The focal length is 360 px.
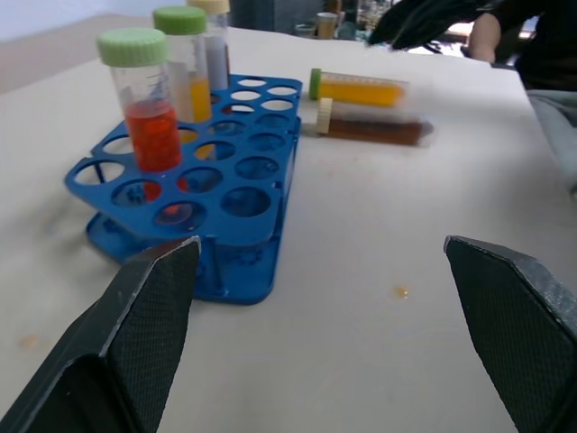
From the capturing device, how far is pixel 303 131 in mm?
368

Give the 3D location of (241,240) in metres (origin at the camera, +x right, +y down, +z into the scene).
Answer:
(-0.024, 0.011, 0.173)

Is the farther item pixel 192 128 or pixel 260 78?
pixel 260 78

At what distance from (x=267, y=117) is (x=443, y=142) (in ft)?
0.617

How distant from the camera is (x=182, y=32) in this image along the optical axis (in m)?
0.230

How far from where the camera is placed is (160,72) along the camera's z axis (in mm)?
188

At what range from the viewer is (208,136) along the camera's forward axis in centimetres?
25.7

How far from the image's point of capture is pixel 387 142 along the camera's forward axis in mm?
356

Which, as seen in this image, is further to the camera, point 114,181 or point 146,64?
point 114,181

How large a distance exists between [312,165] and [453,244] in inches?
8.97

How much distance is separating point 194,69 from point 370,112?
18.3cm

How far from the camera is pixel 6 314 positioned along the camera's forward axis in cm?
18.7

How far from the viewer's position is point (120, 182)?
20.7cm

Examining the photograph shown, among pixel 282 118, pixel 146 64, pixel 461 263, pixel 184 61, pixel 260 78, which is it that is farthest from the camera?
pixel 260 78

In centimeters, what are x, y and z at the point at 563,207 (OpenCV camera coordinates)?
(21.8, -0.7, 27.9)

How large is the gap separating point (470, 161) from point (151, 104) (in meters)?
0.283

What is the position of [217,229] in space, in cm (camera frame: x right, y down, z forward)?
(-3.6, 0.6, 17.8)

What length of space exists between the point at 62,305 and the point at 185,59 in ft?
0.568

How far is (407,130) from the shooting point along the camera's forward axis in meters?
0.347

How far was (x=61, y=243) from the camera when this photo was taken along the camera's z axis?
0.229m

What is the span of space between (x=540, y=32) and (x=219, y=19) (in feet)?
3.166

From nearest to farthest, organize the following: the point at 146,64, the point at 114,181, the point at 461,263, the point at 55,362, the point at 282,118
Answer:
1. the point at 55,362
2. the point at 461,263
3. the point at 146,64
4. the point at 114,181
5. the point at 282,118
